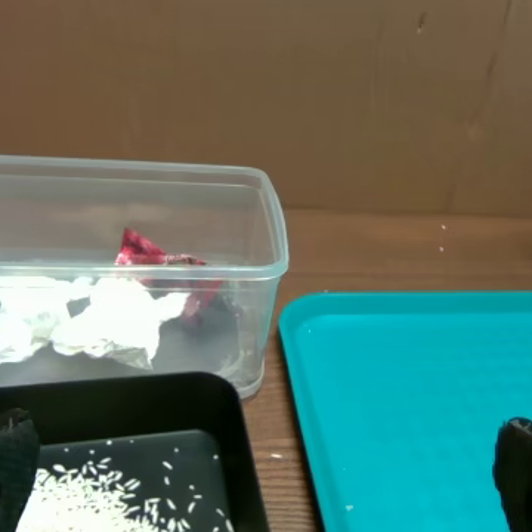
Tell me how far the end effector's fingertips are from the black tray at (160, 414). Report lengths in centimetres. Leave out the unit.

21.2

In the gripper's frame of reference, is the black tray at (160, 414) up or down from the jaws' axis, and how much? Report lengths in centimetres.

down: 13.5

